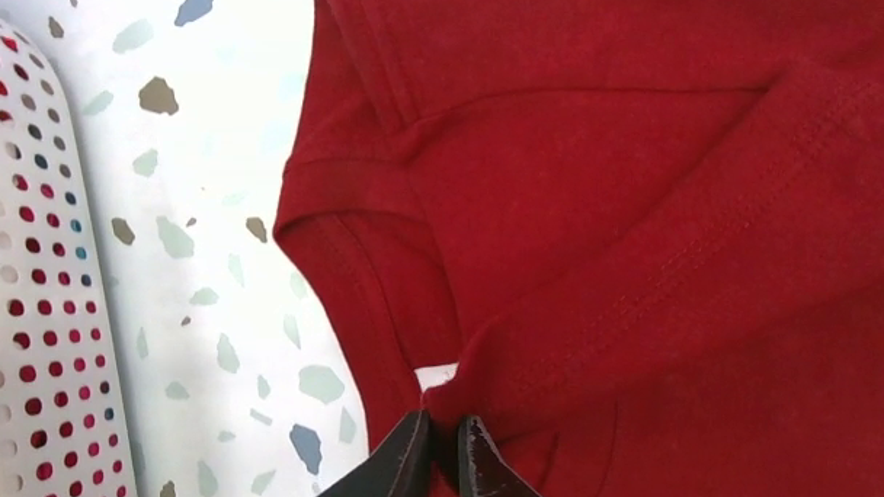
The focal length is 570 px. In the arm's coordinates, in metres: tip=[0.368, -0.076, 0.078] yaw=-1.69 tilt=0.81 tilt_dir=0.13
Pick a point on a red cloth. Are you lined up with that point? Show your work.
Red cloth: pixel (637, 199)
Going straight down, the gripper lands at: (471, 404)
Offset right in the picture ≈ 0.049 m
Offset up in the picture ≈ 0.066 m
Picture right, in the arm's axes = (cos(yaw), sin(yaw)) = (cos(-1.69), sin(-1.69)) = (-0.119, -0.993)
Picture up, in the arm's axes = (-sin(yaw), cos(yaw)) = (0.993, -0.119)
Move = offset right × picture right + offset up × picture up = 0.049 × (-0.119, -0.993) + 0.066 × (0.993, -0.119) = (0.060, -0.057) m
Goal = tip + move = (0.368, -0.076) + (0.060, -0.057) = (0.428, -0.133) m
Length of the move = √(0.060² + (-0.057)²) = 0.083 m
Lined up (within 0.02 m)? 0.083 ≥ 0.02, so no
